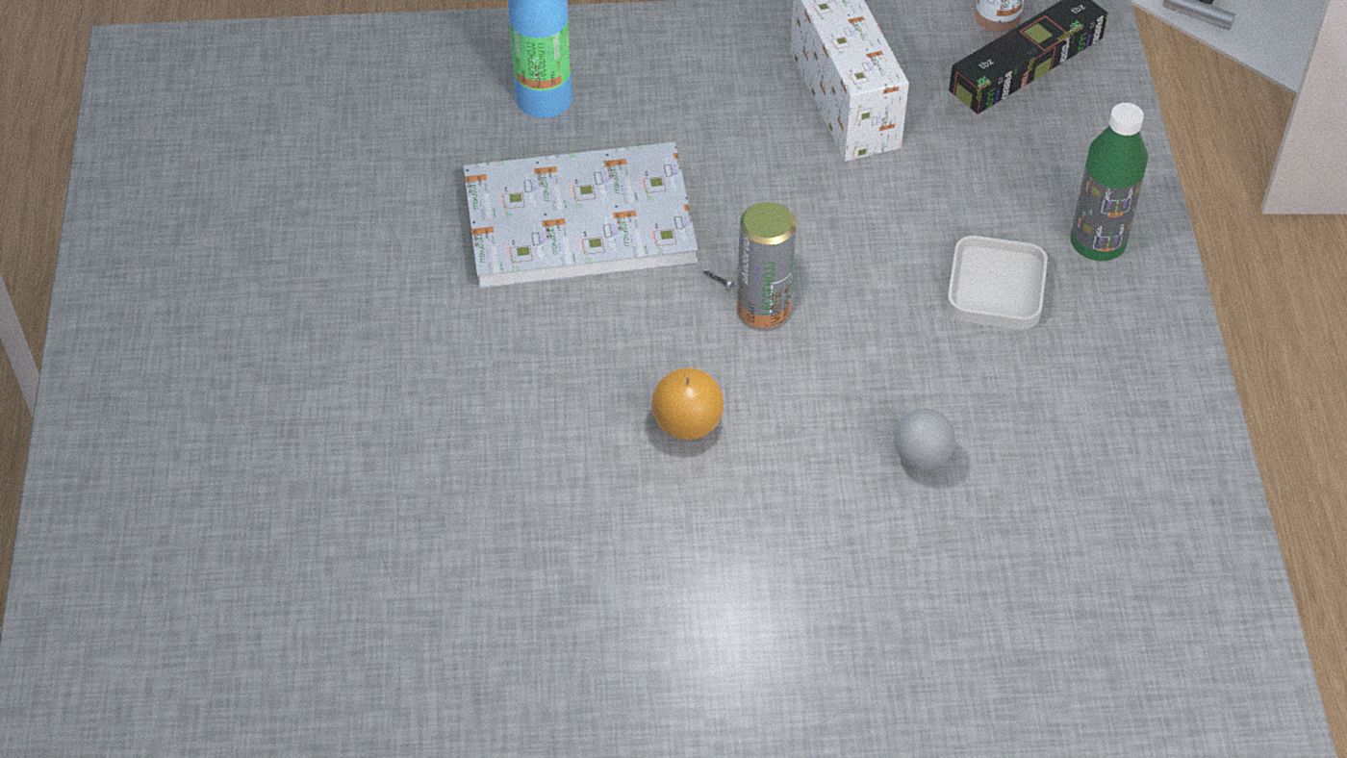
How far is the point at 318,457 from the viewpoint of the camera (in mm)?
2030

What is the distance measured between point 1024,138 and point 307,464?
0.823m

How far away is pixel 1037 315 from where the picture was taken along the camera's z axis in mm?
2115

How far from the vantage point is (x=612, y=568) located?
195.5 cm

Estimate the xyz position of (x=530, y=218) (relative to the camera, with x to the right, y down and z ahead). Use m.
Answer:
(-0.144, -0.161, 2.185)

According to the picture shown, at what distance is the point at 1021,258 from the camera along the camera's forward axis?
7.132 feet

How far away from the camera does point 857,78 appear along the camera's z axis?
2.197m

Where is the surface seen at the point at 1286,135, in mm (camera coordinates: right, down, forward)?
(857, -341, 3037)

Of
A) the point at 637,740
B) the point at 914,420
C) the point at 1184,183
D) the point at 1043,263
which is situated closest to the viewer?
the point at 637,740

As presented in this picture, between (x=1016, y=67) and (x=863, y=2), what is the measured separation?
177 mm

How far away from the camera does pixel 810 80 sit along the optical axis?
2307 mm

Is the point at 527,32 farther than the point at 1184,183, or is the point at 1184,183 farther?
the point at 1184,183

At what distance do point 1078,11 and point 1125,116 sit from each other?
0.327 m

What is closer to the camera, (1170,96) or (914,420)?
(914,420)

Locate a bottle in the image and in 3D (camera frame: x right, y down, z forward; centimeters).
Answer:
[1110,187], at (42.1, -18.5, 209.0)

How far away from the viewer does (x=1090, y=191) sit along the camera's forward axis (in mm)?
2112

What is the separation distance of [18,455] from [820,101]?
1.265m

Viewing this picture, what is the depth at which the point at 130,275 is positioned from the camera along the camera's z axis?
216.7 cm

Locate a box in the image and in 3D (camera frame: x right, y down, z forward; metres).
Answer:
[850, 74], at (0.179, -0.308, 2.200)
